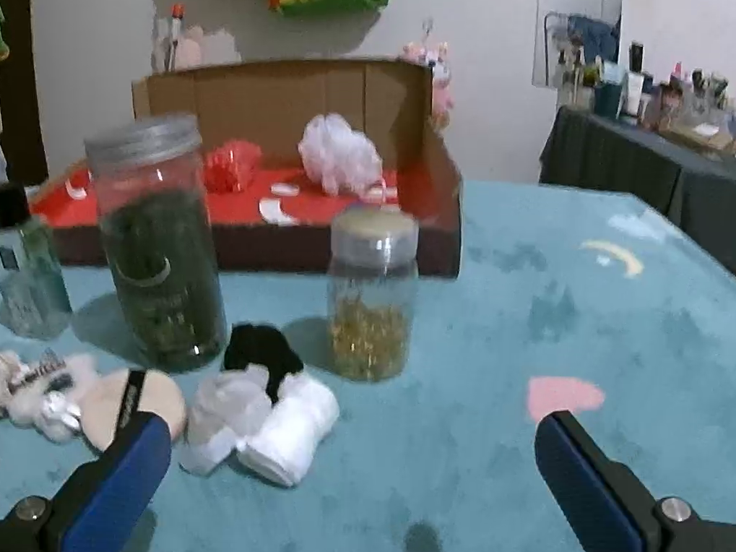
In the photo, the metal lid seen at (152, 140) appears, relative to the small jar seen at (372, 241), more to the left.
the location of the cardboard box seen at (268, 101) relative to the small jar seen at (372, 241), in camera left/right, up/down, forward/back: 11.0 cm left, 20.5 cm up and 30.8 cm forward
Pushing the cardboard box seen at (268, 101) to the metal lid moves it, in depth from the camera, closer
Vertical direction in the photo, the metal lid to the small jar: down.
